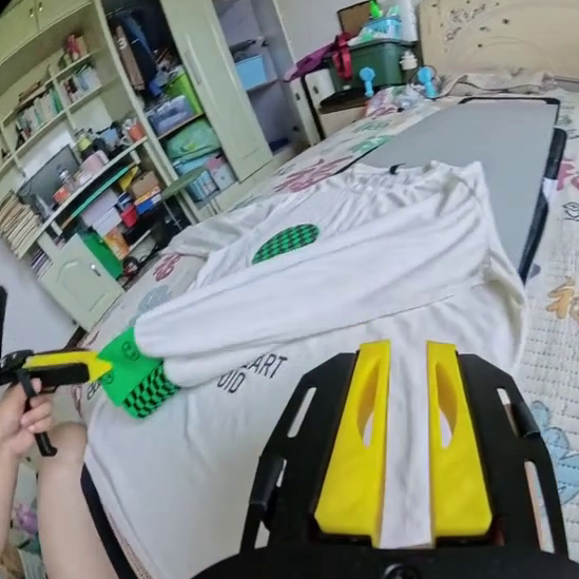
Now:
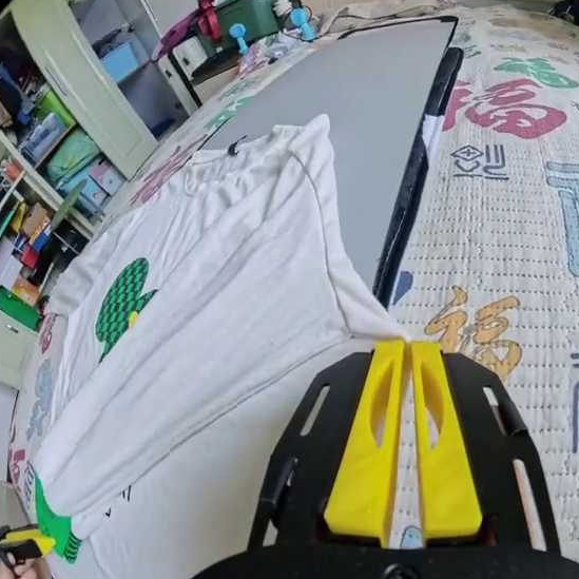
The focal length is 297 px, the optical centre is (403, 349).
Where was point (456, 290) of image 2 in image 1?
[567, 278]
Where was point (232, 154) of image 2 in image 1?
[393, 173]
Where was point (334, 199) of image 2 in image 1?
[491, 214]
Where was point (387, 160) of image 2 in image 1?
[521, 201]
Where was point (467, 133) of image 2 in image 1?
[573, 194]
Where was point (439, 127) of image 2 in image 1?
[554, 187]
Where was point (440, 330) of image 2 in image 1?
[557, 296]
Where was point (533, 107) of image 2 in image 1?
out of view
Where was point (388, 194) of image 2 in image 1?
[524, 220]
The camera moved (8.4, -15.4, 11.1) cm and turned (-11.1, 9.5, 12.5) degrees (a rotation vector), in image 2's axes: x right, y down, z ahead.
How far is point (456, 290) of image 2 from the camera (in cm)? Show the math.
In image 1: (567, 278)
Lens distortion: too large to triangulate
Depth: about 24.9 cm
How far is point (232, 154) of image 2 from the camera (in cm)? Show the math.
In image 1: (393, 173)
Lens distortion: too large to triangulate
Depth: about 41.4 cm
